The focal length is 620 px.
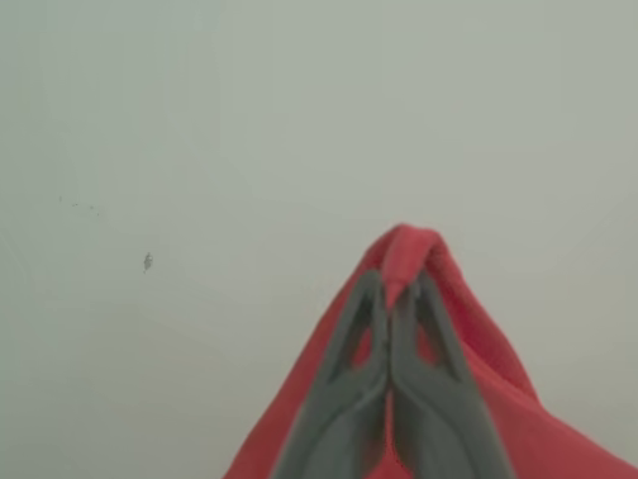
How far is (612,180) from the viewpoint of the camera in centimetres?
45.0

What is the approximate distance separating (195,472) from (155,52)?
249 mm

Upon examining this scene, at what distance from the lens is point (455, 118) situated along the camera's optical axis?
0.419 meters

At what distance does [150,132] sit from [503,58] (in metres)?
0.237

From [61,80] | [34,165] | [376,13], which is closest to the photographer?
[34,165]

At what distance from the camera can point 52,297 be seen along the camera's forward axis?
1.026 ft

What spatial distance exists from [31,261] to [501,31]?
0.320 meters

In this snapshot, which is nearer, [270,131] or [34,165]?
[34,165]

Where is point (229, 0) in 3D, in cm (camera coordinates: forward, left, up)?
(37.8, 5.1, 14.1)

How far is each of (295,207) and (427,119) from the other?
0.350 feet

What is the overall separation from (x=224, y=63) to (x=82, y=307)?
0.166 meters

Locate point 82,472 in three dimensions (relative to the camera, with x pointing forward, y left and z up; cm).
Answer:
(35.2, 13.2, -13.1)

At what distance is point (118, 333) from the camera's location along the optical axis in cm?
33.0

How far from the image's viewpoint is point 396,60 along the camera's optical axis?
404mm

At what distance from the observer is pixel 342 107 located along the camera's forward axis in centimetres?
40.6

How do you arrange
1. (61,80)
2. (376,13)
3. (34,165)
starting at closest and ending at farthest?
(34,165), (61,80), (376,13)

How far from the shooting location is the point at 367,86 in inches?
15.97

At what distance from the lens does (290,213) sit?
1.351 ft

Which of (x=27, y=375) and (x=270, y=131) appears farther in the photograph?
(x=270, y=131)

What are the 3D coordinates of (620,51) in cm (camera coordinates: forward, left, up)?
(42.6, -21.8, 13.6)

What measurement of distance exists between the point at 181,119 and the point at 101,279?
0.111 meters

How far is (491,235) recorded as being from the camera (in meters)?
0.438
